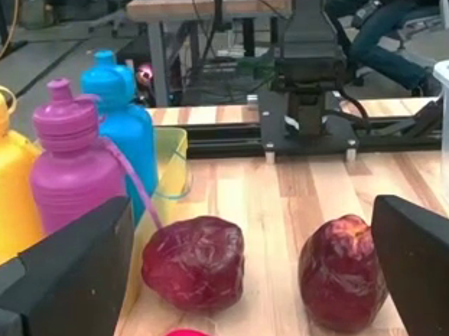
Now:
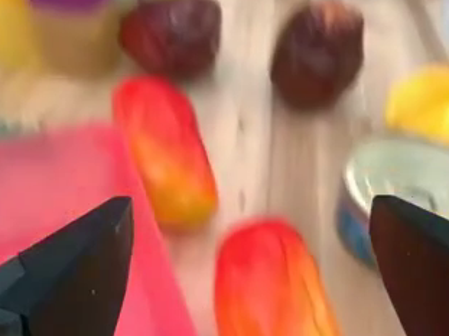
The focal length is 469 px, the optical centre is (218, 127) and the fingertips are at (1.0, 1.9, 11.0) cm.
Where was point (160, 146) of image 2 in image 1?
out of view
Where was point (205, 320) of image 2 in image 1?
out of view
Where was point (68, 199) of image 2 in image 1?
out of view
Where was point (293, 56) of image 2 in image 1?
[324, 279]
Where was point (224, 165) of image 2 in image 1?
out of view
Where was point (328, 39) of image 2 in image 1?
[356, 259]
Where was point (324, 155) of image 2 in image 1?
out of view
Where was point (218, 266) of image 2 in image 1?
out of view
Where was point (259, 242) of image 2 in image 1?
out of view
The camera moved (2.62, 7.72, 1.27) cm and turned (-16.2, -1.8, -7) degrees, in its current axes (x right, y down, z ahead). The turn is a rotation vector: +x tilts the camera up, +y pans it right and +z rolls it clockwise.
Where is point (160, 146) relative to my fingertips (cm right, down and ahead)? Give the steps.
In image 1: out of view, so can't triangulate
Depth ≈ 27.4 cm
Right of the camera = (x - centre x) × depth / focal length = (160 - 218) × 27.4 / 469 = -3.4 cm
Down from the camera = (y - centre y) × depth / focal length = (146 - 127) × 27.4 / 469 = 1.1 cm
From the fingertips = (right, down, depth) - fingertips = (-3.4, 1.1, 27.4) - (1.0, 1.9, 11.0) = (-4.4, -0.8, 16.4) cm
Would the fingertips close on that exact spot? no
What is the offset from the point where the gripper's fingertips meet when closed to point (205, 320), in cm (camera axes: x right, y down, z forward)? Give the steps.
In image 1: out of view, so can't triangulate
Depth ≈ 24.7 cm
Right of the camera = (x - centre x) × depth / focal length = (205 - 218) × 24.7 / 469 = -0.7 cm
Down from the camera = (y - centre y) × depth / focal length = (320 - 127) × 24.7 / 469 = 10.2 cm
From the fingertips = (right, down, depth) - fingertips = (-0.7, 10.2, 24.7) - (1.0, 1.9, 11.0) = (-1.7, 8.3, 13.7) cm
Would the fingertips close on that exact spot? no
